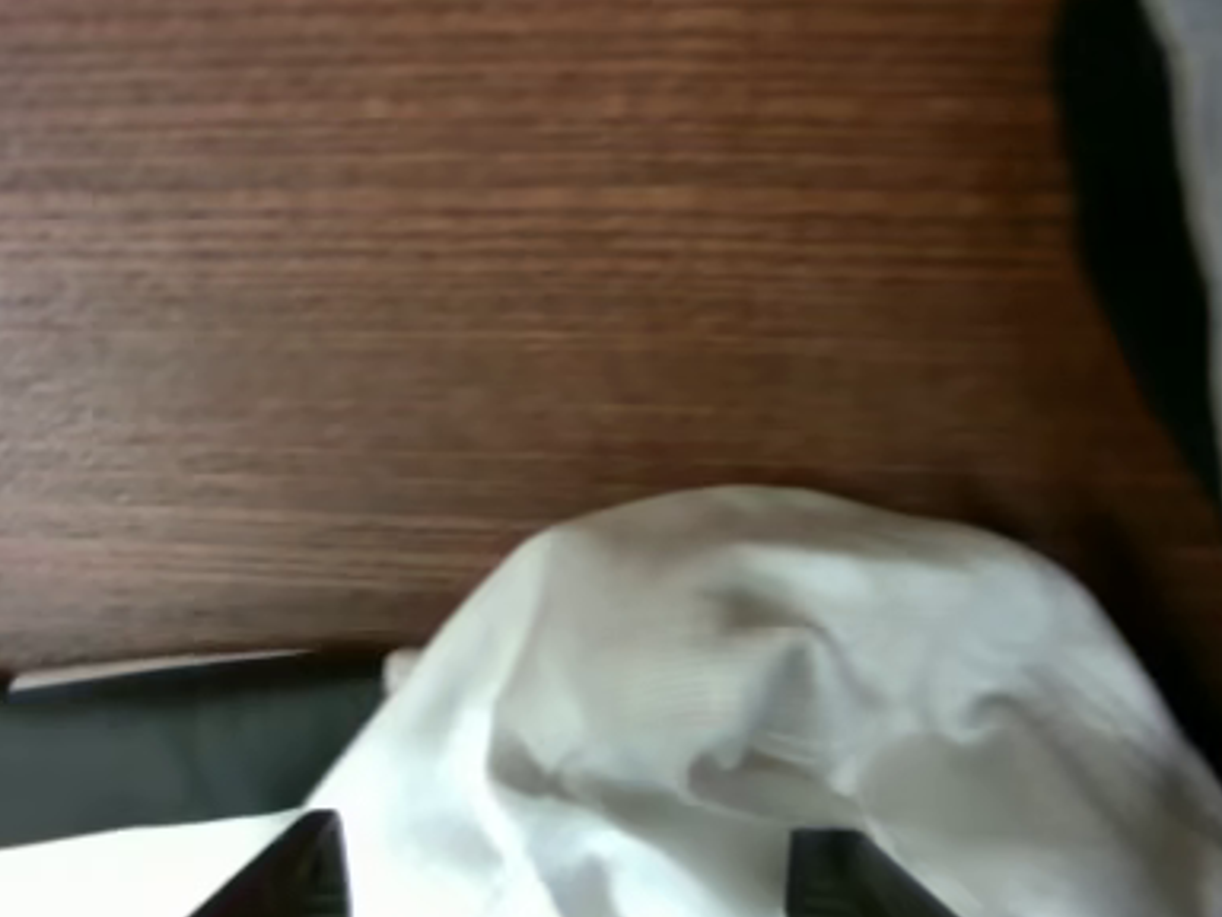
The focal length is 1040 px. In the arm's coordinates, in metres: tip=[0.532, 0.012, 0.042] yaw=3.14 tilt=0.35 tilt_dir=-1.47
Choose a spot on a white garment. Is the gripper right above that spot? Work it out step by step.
White garment: at (746, 663)
Going straight down, the gripper lands at: (599, 771)
Offset right in the image ~ 0.017 m
Offset up in the image ~ 0.012 m
Image right, in the arm's axes = (cos(yaw), sin(yaw)) = (cos(3.14), sin(3.14)) = (-1.000, 0.002)
Image up, in the arm's axes = (-sin(yaw), cos(yaw)) = (-0.002, -1.000)
Move = offset right * image right + offset up * image up = 0.017 * (-1.000, 0.002) + 0.012 * (-0.002, -1.000) = (-0.017, -0.012) m
Goal = tip + move = (0.532, 0.012) + (-0.017, -0.012) = (0.515, 0.000) m
Distance to move = sqrt((-0.017)**2 + (-0.012)**2) = 0.021 m
Lined up (within 0.02 m)? 0.021 >= 0.02, so no
